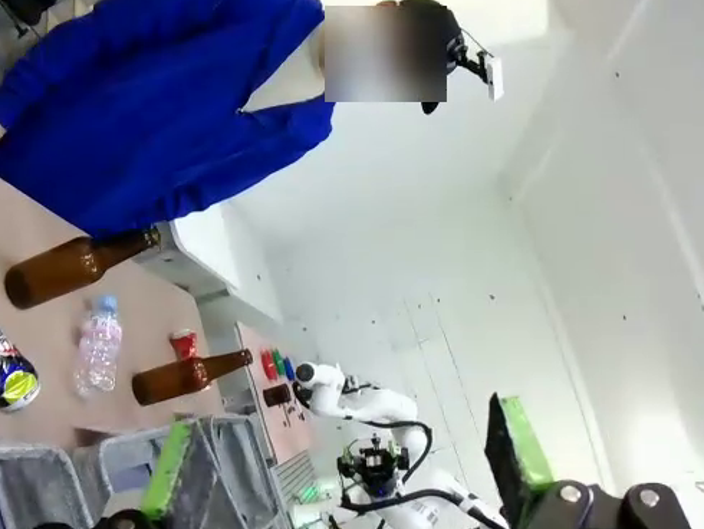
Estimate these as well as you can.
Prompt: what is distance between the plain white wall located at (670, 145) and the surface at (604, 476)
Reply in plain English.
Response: They're about 7.9 feet apart.

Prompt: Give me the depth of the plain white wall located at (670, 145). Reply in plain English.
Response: Estimated at 6.4 feet.

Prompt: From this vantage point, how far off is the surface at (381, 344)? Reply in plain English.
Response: The camera is 11.8 feet from the surface at (381, 344).

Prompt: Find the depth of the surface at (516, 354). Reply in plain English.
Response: 11.5 feet.

